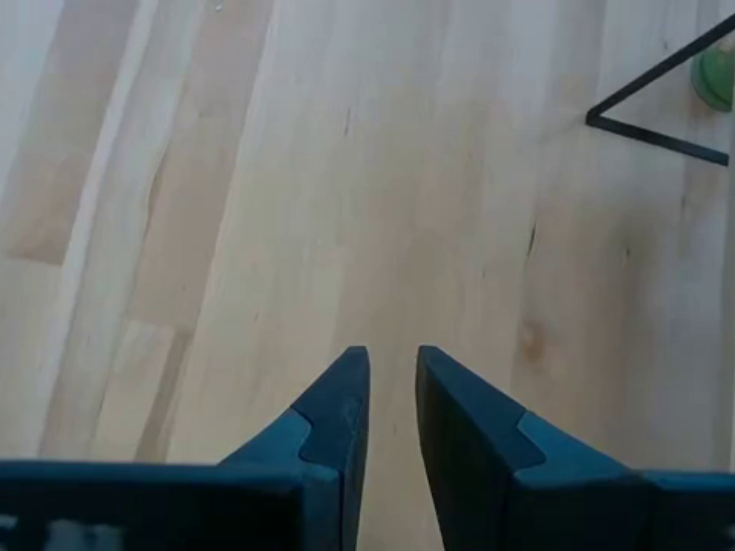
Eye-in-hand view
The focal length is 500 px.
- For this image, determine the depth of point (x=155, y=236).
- The camera is 33.6 centimeters from point (x=155, y=236).
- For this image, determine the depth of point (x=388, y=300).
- The camera is 37.0 centimeters from point (x=388, y=300).
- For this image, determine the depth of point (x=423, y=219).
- The camera is 38.7 centimeters from point (x=423, y=219).
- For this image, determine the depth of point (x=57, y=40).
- The camera is 33.9 centimeters from point (x=57, y=40).
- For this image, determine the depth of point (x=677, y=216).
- The camera is 44.6 centimeters from point (x=677, y=216).
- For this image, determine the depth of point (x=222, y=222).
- The camera is 34.9 centimeters from point (x=222, y=222).
